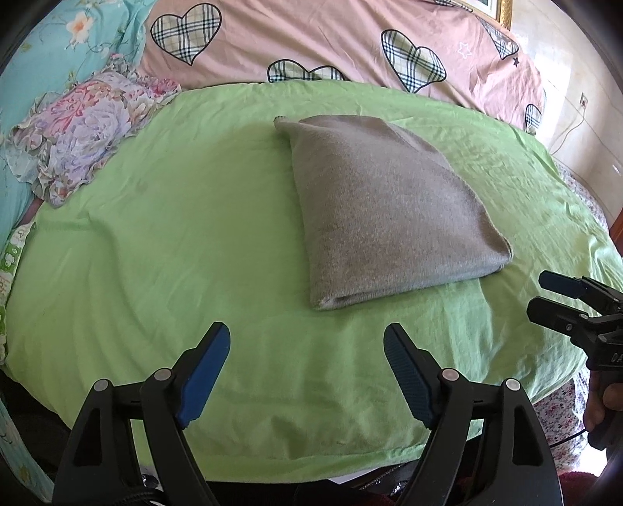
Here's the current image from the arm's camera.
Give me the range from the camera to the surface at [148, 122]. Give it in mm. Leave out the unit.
390
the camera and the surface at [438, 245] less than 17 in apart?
Yes
